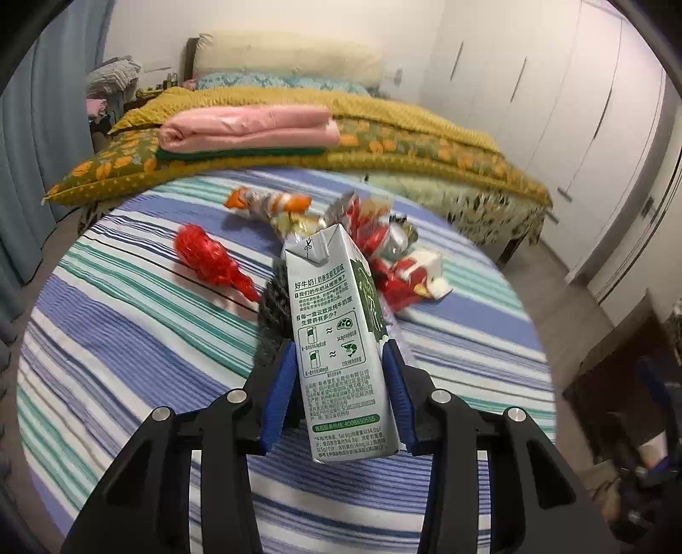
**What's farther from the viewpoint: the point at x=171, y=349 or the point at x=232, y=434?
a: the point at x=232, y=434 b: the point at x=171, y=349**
b: the point at x=171, y=349

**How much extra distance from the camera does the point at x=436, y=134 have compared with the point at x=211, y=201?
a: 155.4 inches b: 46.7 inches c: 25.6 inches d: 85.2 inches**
c: 25.6 inches

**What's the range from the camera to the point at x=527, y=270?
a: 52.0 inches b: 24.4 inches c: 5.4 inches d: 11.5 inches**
a: 52.0 inches

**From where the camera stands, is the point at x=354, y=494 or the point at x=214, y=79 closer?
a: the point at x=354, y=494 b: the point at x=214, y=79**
a: the point at x=354, y=494

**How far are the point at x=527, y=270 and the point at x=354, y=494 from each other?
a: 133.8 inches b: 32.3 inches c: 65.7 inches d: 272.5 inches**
c: 65.7 inches

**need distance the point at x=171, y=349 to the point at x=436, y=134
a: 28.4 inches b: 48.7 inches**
b: 48.7 inches

